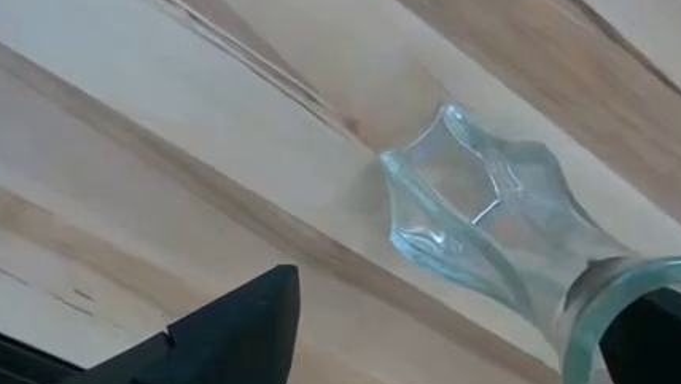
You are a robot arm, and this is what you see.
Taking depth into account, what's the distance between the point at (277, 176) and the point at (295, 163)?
0.8 cm.
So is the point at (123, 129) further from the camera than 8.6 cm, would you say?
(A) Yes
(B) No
A
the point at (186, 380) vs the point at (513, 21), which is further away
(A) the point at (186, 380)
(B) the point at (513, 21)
B
